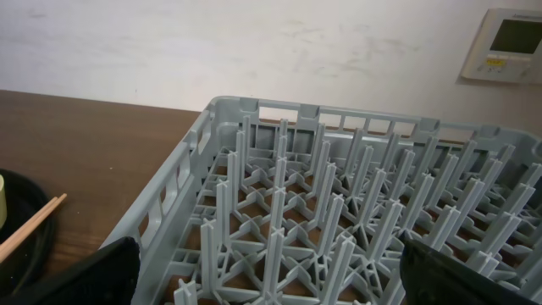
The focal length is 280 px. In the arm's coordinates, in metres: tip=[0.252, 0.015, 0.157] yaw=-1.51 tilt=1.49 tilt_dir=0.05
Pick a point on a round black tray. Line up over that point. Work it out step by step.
Round black tray: at (21, 266)
Spot straight below the gripper: below the picture
Offset right in the picture: about -0.217 m
Offset up in the picture: about 0.102 m
Picture right, in the arm's axes = (cos(yaw), sin(yaw)) = (cos(-1.51), sin(-1.51)) = (0.061, -0.998)
Picture up, in the arm's axes = (-sin(yaw), cos(yaw)) = (0.998, 0.061)
Move = offset right * picture right + offset up * picture up = -0.217 * (0.061, -0.998) + 0.102 * (0.998, 0.061) = (0.089, 0.223) m
Target = tip + move = (0.252, 0.015) + (0.089, 0.223) = (0.341, 0.238) m
Length of the move = sqrt(0.089^2 + 0.223^2) = 0.240 m
Lined up already (within 0.02 m)? 0.240 >= 0.02, so no
